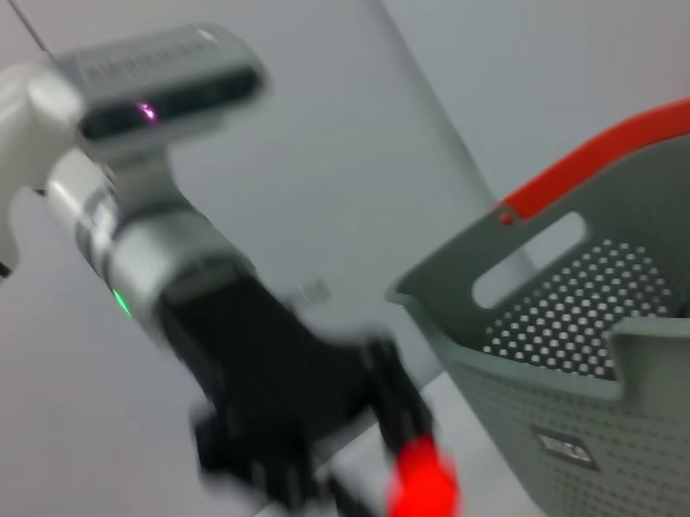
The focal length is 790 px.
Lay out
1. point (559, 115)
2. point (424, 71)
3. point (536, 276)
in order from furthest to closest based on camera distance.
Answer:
point (424, 71) > point (559, 115) > point (536, 276)

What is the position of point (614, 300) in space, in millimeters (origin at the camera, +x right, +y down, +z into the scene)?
(211, 33, 627)

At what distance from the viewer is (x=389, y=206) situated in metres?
0.898

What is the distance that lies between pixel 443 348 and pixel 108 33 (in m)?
0.514

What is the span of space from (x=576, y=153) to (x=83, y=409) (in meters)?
0.524

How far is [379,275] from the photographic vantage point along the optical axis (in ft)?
2.937

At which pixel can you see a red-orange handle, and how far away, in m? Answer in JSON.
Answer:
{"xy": [625, 149], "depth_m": 0.613}

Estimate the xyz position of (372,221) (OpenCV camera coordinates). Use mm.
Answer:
(31, -41, 892)

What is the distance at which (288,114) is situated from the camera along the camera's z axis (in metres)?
0.862

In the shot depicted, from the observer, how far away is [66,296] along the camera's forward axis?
2.567 feet

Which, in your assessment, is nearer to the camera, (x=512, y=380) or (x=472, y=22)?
(x=512, y=380)

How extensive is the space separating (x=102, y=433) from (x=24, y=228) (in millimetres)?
217

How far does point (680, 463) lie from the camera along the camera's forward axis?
0.341 meters

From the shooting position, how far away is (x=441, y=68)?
2.883ft

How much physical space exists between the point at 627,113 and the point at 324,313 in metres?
0.376

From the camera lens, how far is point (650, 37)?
24.52 inches

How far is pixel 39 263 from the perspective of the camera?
2.539 ft

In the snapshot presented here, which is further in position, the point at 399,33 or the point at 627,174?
the point at 399,33
